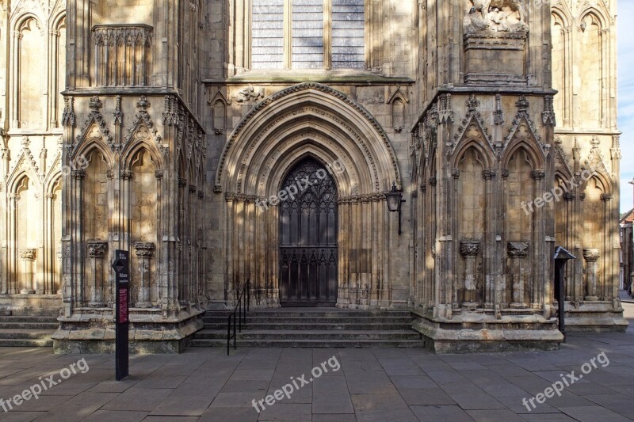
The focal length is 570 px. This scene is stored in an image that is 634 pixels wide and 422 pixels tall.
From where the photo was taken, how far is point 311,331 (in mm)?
12984

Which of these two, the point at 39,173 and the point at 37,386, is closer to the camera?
the point at 37,386

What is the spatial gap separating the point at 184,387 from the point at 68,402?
164 centimetres

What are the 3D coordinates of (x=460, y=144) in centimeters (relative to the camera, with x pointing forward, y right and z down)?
(1193, 300, -139)

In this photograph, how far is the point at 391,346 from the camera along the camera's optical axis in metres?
12.5

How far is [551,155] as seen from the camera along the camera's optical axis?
12.0 metres

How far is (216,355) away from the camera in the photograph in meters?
11.6

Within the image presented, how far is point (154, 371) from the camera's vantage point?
9.91 meters

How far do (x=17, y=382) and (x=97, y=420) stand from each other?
2.79m

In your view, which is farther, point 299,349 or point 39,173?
point 39,173

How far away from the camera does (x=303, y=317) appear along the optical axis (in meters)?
13.6

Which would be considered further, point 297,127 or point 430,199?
point 297,127

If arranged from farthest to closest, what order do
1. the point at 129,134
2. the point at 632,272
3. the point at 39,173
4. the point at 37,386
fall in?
the point at 632,272, the point at 39,173, the point at 129,134, the point at 37,386

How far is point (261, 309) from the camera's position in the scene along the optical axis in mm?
14688

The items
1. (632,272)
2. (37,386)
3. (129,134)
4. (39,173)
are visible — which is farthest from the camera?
(632,272)

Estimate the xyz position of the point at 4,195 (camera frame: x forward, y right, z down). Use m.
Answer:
(14.47, -7.91, -0.38)

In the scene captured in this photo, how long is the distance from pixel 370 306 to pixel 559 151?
6.40m

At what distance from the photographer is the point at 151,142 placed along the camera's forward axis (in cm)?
1191

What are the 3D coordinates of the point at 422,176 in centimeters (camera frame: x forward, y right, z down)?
(1343, 249, -82)

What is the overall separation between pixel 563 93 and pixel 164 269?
11316 millimetres

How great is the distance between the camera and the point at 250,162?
14.9 m

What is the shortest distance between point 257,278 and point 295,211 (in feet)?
7.12

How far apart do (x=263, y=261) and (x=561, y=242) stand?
25.8 feet
